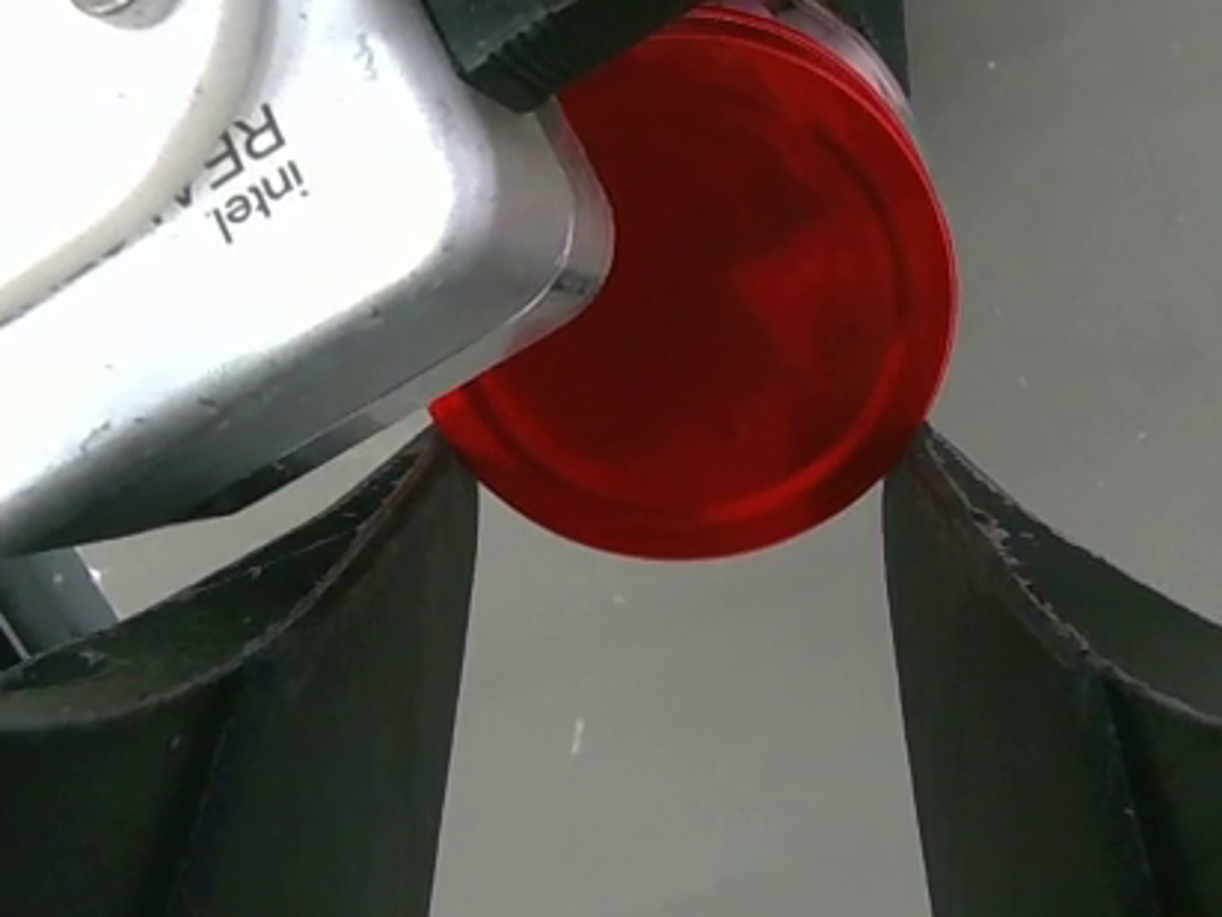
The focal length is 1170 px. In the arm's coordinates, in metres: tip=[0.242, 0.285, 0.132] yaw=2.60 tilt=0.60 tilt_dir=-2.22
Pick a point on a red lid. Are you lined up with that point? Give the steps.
Red lid: pixel (716, 313)
Going straight down, the gripper lands at: (685, 446)
Gap right in the image: about 0.002 m
Gap up in the image: about 0.021 m
Image right, in the arm's axes = (cos(yaw), sin(yaw)) = (cos(2.60), sin(2.60)) = (-0.857, 0.516)
Image up, in the arm's axes = (-sin(yaw), cos(yaw)) = (-0.516, -0.857)
Move = gap right * image right + gap up * image up = 0.002 * (-0.857, 0.516) + 0.021 * (-0.516, -0.857) = (-0.013, -0.017) m
Target = tip + move = (0.242, 0.285) + (-0.013, -0.017) = (0.229, 0.268) m
Length of the move = sqrt((-0.013)^2 + (-0.017)^2) = 0.021 m
Lined up (within 0.02 m)? 0.021 >= 0.02, so no
